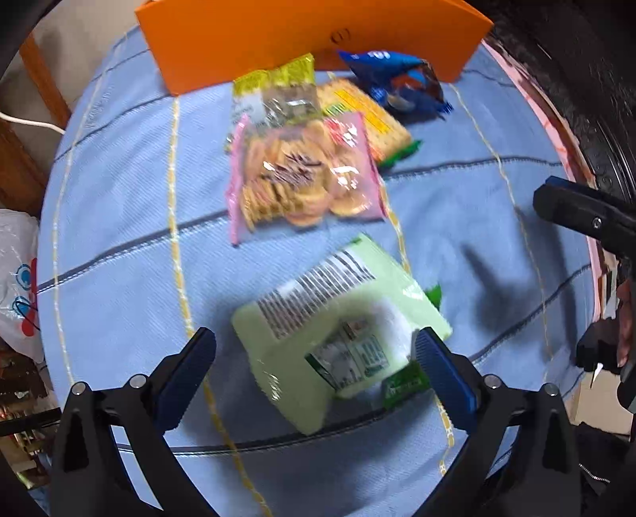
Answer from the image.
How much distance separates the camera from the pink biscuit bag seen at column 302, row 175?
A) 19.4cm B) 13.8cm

B

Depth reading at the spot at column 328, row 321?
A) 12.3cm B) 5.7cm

A

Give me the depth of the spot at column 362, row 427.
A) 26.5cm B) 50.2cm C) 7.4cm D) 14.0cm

D

